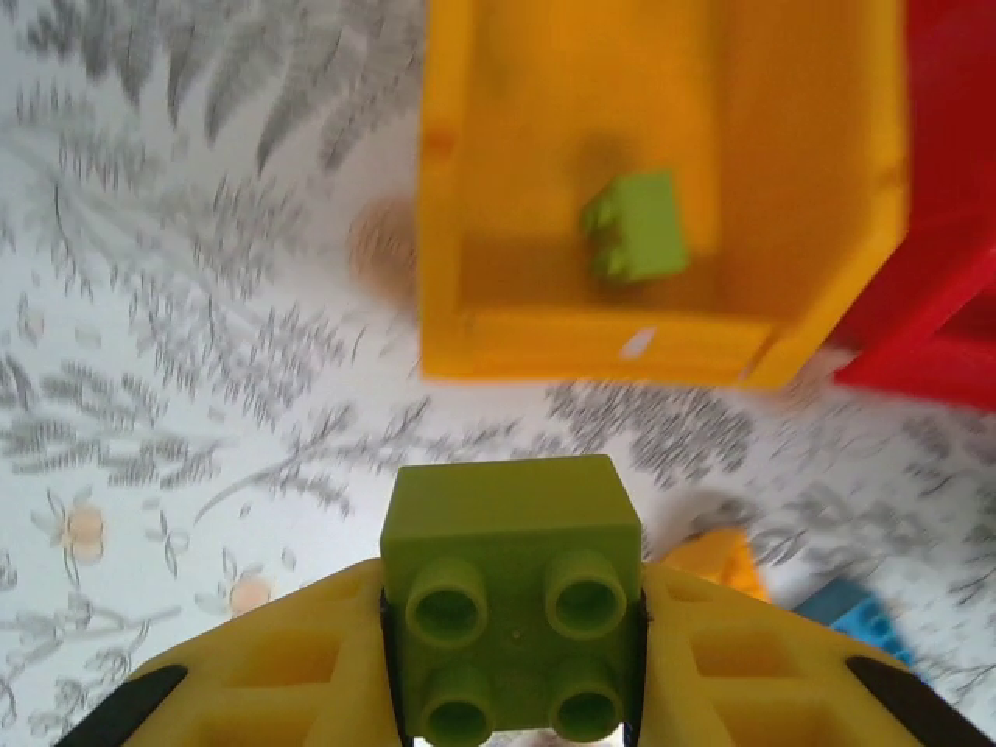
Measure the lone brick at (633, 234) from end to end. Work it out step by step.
Real size ≈ 3.4 cm
Edge pixels: (621, 175), (644, 282)
Apparent size = √((644 - 621)² + (282 - 175)²) = 109 px
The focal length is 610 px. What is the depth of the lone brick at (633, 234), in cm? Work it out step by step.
Depth = focal length · real size / apparent size = 610 · 3.4 / 109 = 19.0 cm
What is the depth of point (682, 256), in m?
0.19
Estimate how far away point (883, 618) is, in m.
0.22
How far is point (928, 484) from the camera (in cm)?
24.2
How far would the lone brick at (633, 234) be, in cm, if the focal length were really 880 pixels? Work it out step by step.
Depth = focal length · real size / apparent size = 880 · 3.4 / 109 = 27.4 cm
